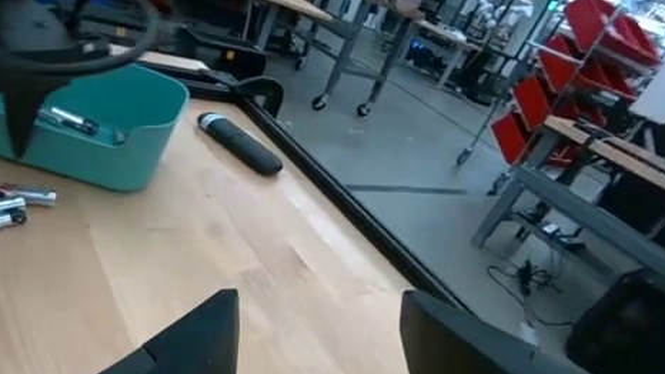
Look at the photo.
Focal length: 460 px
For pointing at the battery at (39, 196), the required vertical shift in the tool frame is down.
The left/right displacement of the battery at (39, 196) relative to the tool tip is 203 millimeters left.
